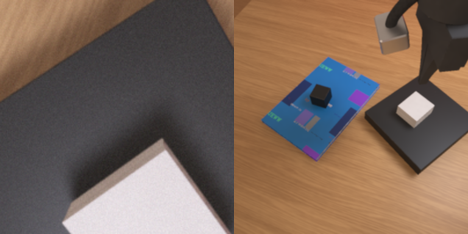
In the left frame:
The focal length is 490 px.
Estimate the distance between the camera and the box at column 79, row 139.
Answer: approximately 0.194 m
Give me the depth of the block at column 152, row 233.
Answer: approximately 0.171 m
Which has more distance from the camera: pixel column 27, row 232 or pixel column 151, row 227?
Answer: pixel column 27, row 232
Could you estimate how far pixel column 22, row 37 is from the camera?
Answer: approximately 0.216 m
For this image, determine the depth of pixel column 93, row 53.
Answer: approximately 0.189 m
How far away from the viewer does pixel column 130, row 58 sit?
Answer: approximately 0.189 m
Is the camera more than 0.24 m away from pixel column 105, row 38? Return a boolean.
Answer: false
Work out how far the box at column 79, row 139 is from the block at column 152, row 233.
Answer: approximately 0.048 m
